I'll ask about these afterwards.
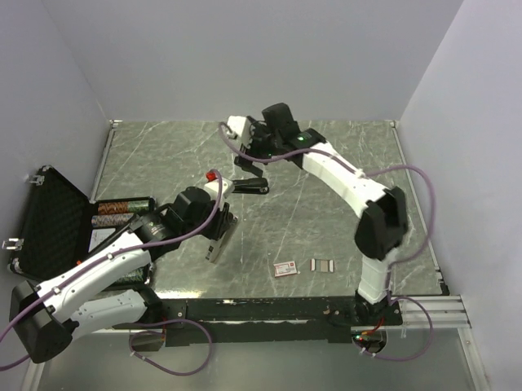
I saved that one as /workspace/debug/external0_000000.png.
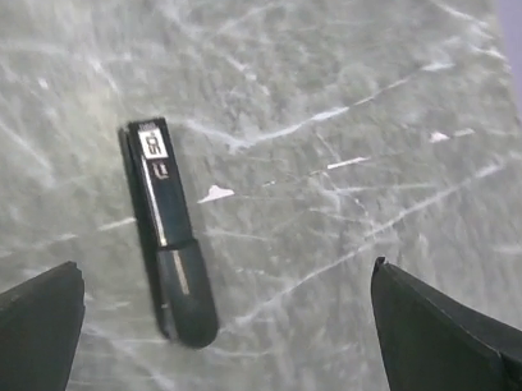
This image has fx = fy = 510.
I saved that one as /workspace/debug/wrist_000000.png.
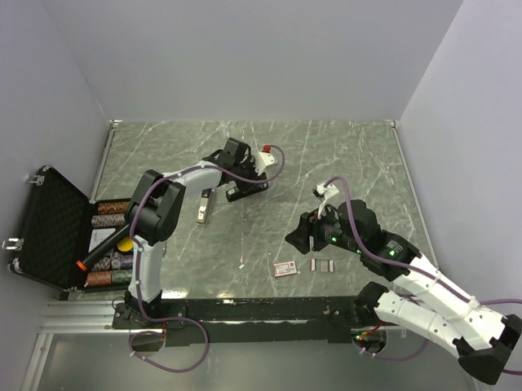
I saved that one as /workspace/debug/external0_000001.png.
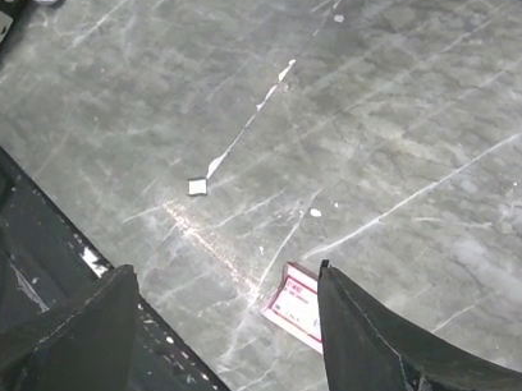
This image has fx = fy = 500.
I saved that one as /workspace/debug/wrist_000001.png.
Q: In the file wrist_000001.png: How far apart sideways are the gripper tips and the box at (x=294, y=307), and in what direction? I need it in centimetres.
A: 3.7 centimetres to the right
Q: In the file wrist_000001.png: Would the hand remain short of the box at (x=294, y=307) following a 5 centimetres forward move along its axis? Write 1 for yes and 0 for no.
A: 1
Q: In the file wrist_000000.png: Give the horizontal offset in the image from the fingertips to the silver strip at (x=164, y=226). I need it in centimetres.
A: 4.4 centimetres to the left
